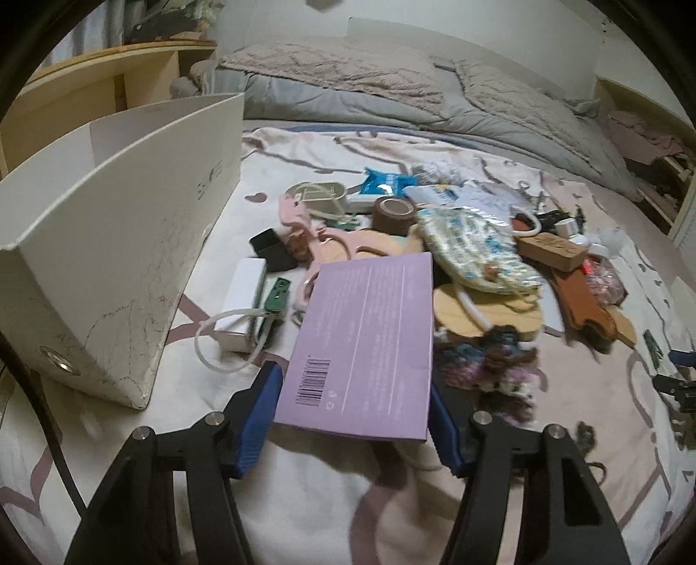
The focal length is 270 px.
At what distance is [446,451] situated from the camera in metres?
0.071

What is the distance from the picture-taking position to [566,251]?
194mm

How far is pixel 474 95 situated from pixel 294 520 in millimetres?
1057

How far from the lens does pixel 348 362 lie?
0.110 metres

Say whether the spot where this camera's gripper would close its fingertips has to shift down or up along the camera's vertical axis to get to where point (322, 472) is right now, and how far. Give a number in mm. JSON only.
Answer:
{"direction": "down", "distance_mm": 44}

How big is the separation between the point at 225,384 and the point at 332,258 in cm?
10.7

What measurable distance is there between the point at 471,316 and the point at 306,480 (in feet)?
0.408

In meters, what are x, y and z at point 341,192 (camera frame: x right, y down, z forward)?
(-0.004, -0.109, 0.259)

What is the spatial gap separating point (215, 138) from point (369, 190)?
0.174 m

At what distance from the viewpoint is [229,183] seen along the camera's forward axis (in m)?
0.255

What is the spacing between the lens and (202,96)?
0.217m

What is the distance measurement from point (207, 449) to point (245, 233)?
0.202 metres

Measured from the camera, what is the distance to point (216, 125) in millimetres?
170

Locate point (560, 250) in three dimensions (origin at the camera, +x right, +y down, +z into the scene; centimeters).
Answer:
(21.0, -4.7, 19.5)

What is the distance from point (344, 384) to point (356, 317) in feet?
0.104

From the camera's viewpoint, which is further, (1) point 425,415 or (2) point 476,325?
(2) point 476,325

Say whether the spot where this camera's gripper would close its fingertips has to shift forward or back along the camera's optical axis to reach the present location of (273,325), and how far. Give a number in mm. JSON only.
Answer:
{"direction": "forward", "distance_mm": 29}

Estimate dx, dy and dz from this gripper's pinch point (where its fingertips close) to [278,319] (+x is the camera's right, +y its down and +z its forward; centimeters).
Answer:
(-4.1, -2.2, 3.2)

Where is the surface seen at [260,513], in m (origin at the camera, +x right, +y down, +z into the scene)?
(-0.037, 0.095, 0.085)

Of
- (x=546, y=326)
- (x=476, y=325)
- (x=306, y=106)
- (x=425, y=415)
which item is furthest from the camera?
(x=306, y=106)

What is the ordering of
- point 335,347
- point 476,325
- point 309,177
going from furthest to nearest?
point 309,177, point 476,325, point 335,347

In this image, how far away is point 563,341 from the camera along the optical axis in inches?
6.31

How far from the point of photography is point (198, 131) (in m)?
0.139

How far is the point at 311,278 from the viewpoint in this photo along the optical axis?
0.169 meters

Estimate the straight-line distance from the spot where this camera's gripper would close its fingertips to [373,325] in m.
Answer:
0.029

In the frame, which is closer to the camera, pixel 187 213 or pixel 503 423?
pixel 503 423
